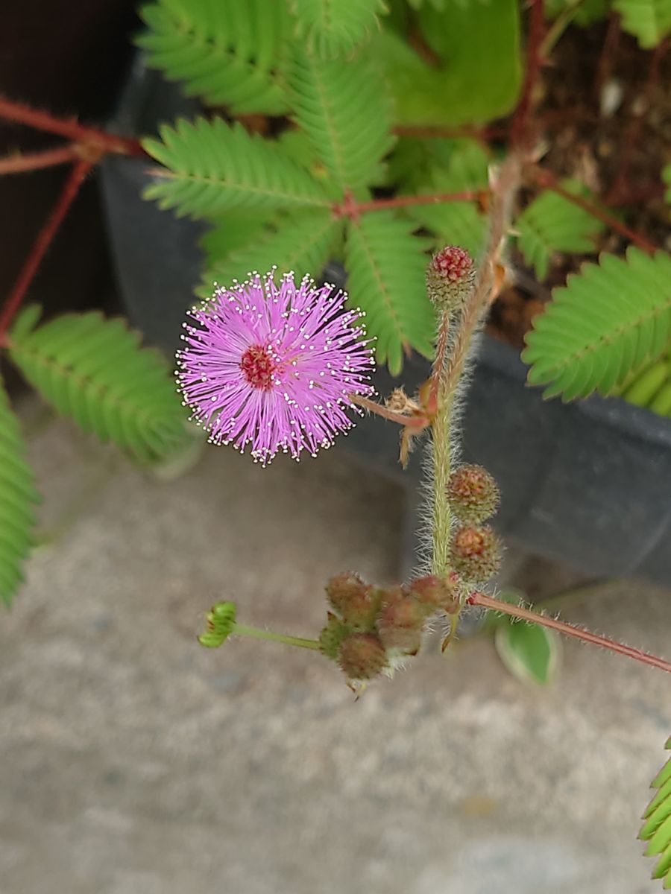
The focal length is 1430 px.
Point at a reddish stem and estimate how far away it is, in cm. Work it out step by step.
Position in the image: (406, 200)
Edges: (332, 209), (488, 193)
Span in the image = sqrt((488 - 332)^2 + (209 - 193)^2) = 157 px
Actual span ≈ 1.9 cm
Depth = focal length * actual span / span in the image = 1430 * 1.9 / 157 = 17.3 cm
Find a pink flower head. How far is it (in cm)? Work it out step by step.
Position in the image: (273, 366)
Edges: (177, 380), (370, 352)
Span in the image = sqrt((370 - 177)^2 + (380 - 352)^2) = 195 px
Actual span ≈ 2.2 cm
Depth = focal length * actual span / span in the image = 1430 * 2.2 / 195 = 16.1 cm
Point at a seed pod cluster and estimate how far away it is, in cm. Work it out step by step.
Position in the image: (380, 621)
Edges: (321, 650), (461, 585)
Span in the image = sqrt((461 - 321)^2 + (650 - 585)^2) = 154 px
Actual span ≈ 1.5 cm
Depth = focal length * actual span / span in the image = 1430 * 1.5 / 154 = 13.9 cm
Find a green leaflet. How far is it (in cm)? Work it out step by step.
Position in the image: (227, 171)
Edges: (146, 150), (323, 191)
Span in the image = sqrt((323 - 146)^2 + (191 - 150)^2) = 182 px
Actual span ≈ 2.1 cm
Depth = focal length * actual span / span in the image = 1430 * 2.1 / 182 = 16.5 cm
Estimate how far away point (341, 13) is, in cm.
15.3
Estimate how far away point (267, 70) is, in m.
0.182
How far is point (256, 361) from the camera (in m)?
0.157
